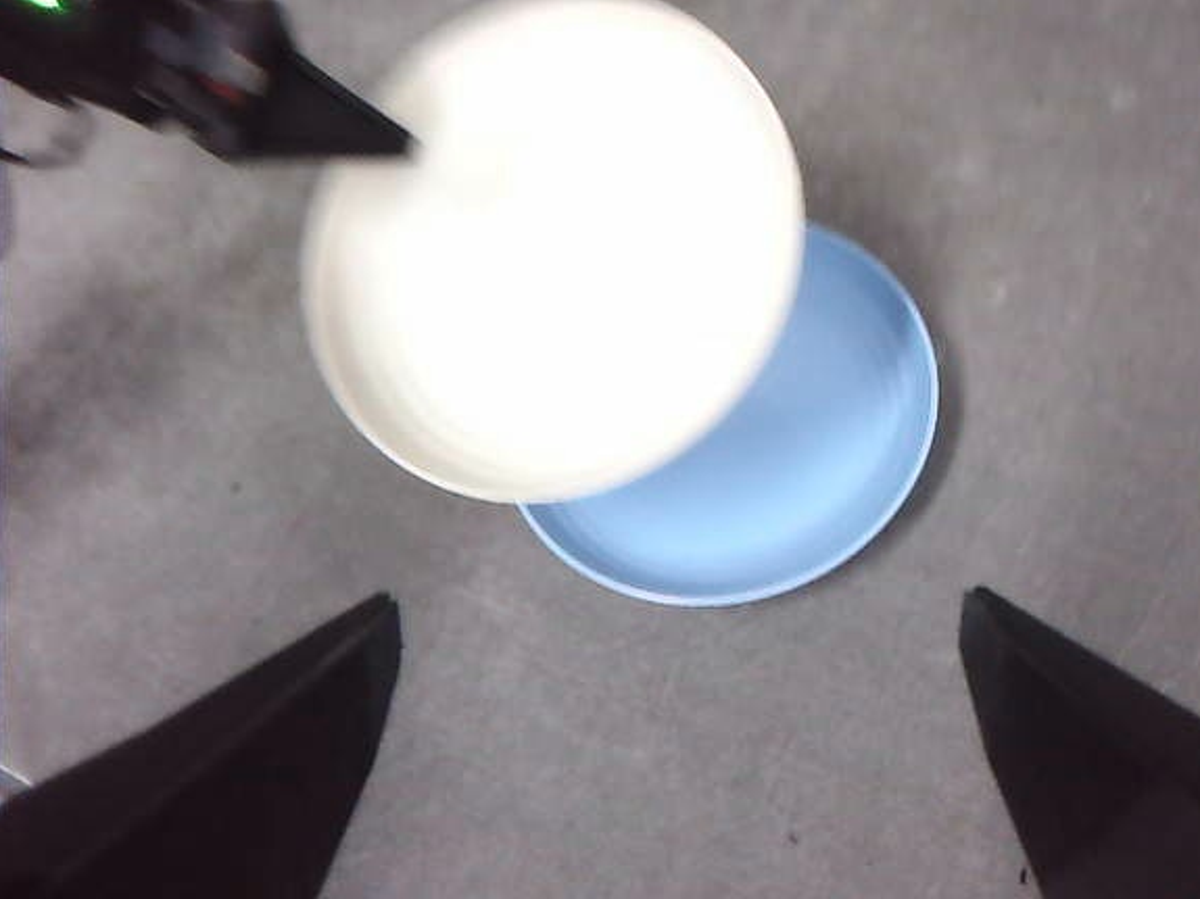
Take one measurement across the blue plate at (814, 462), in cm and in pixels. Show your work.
True span ~ 18.0 cm
Edge pixels: (624, 594), (917, 309)
Apparent span = sqrt((917 - 624)**2 + (594 - 309)**2) = 409 px
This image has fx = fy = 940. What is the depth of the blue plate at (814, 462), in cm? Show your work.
Distance = focal length * true span / apparent span = 940 * 18.0 / 409 = 41.4 cm
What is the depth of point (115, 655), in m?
0.44
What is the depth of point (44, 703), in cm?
43.0
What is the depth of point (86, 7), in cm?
30.2
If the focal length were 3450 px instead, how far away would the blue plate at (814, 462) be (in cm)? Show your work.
Distance = focal length * true span / apparent span = 3450 * 18.0 / 409 = 151.8 cm
